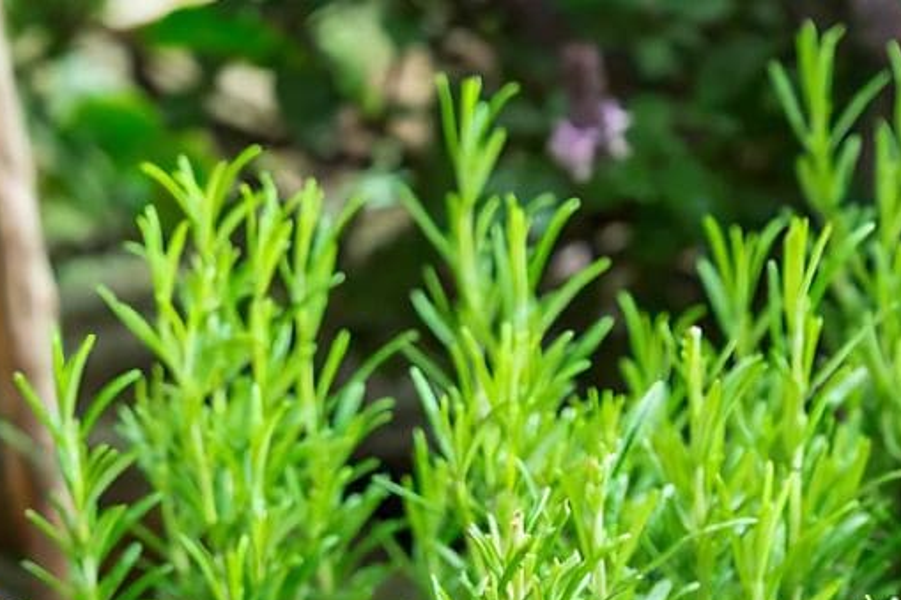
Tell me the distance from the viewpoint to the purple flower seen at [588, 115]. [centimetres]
Close to 102.7 centimetres.
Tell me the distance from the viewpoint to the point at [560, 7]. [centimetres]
Close to 108.4 centimetres.
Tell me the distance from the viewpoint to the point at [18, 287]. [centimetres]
Close to 96.8 centimetres.
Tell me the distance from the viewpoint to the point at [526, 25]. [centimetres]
Close to 109.7 centimetres.
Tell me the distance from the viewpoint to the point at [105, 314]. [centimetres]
Close to 137.7 centimetres.
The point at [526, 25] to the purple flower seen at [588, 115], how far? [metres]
Somewhere around 0.084 metres.
